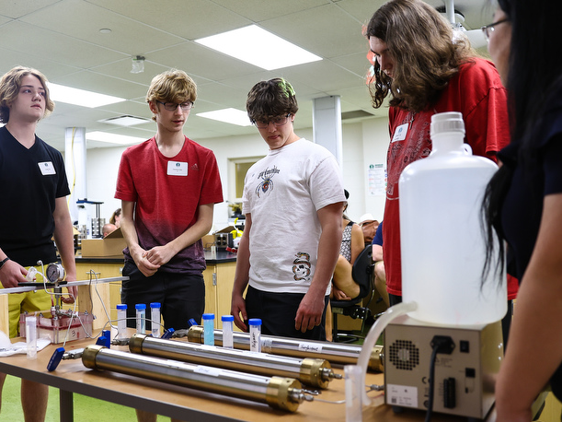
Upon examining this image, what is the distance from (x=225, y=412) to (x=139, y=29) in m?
3.85

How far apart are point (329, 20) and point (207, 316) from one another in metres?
3.45

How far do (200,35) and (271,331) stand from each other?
3.32 m

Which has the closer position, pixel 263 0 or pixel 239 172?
pixel 263 0

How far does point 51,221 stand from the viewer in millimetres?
1791

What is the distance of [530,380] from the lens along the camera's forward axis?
574 millimetres

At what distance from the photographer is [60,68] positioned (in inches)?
191

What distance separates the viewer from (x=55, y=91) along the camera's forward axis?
5.66 metres

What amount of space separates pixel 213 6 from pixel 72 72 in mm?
2083

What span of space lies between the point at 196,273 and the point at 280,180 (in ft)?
1.50

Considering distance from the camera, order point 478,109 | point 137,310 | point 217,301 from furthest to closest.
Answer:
point 217,301
point 137,310
point 478,109

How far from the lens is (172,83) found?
1.67m

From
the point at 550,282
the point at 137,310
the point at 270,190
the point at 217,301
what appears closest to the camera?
the point at 550,282

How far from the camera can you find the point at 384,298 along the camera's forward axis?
4.16m

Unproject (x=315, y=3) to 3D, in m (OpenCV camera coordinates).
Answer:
(0.25, -1.52, 3.74)

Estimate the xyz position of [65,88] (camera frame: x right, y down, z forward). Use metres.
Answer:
(-2.45, -1.39, 5.60)

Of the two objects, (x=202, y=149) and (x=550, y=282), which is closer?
(x=550, y=282)

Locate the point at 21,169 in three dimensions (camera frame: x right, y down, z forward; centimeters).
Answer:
(-90, -14, 170)

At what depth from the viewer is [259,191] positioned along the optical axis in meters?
1.60

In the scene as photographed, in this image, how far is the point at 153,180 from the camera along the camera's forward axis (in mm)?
1734

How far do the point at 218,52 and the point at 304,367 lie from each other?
13.8 feet

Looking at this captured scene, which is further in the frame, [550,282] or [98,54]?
[98,54]

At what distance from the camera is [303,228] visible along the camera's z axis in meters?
1.53
